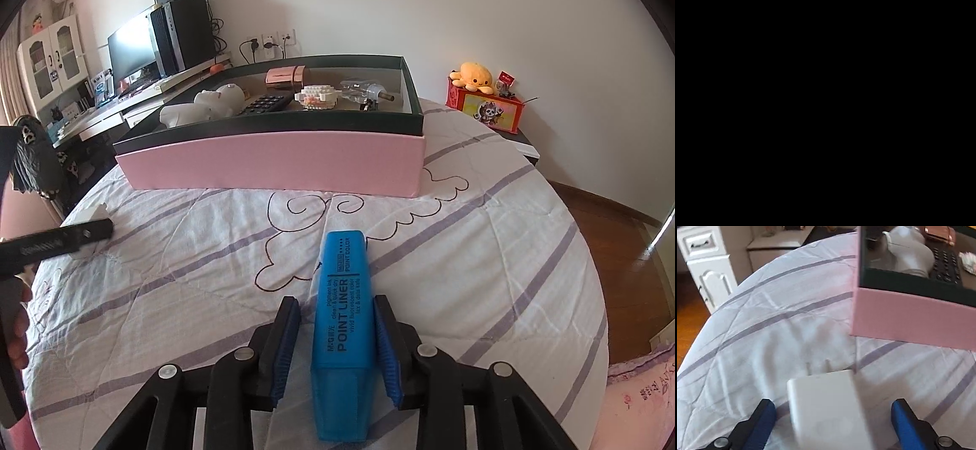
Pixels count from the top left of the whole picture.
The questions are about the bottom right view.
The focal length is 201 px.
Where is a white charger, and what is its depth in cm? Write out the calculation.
Position in the image: (830, 418)
Edge pixels: (792, 426), (863, 408)
Size in the image = sqrt((863 - 792)^2 + (426 - 408)^2) = 73 px
Actual size: about 4.0 cm
Depth = focal length * actual size / size in the image = 201 * 4.0 / 73 = 11.0 cm
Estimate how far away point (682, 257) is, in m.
1.302
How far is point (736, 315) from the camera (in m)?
0.162
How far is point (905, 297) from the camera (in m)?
0.119
